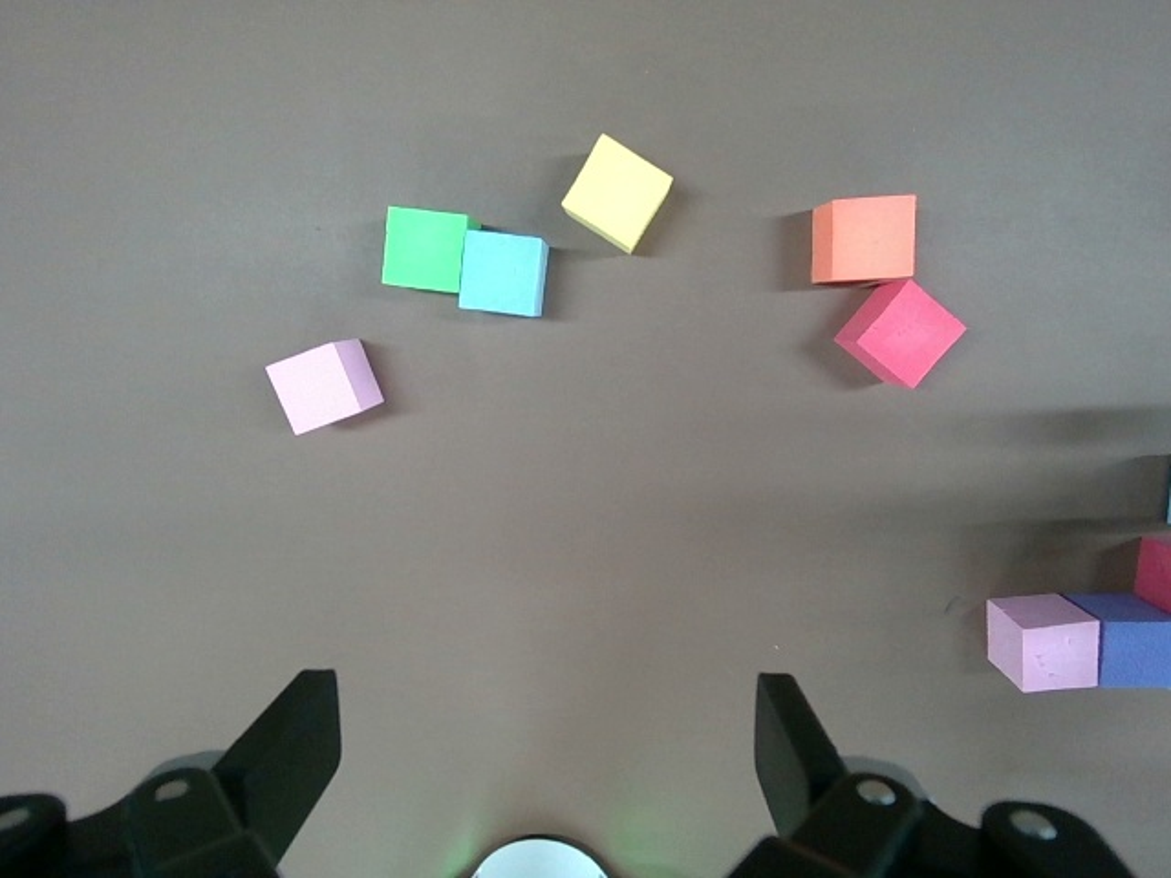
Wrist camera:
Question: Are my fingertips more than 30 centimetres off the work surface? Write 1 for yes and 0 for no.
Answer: 1

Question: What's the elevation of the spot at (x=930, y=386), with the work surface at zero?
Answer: roughly 0.0 centimetres

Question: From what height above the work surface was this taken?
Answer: roughly 61.9 centimetres

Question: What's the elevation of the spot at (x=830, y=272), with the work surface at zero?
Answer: roughly 5.4 centimetres

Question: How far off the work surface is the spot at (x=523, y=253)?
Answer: roughly 6.1 centimetres

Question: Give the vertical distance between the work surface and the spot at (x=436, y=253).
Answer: roughly 6.1 centimetres

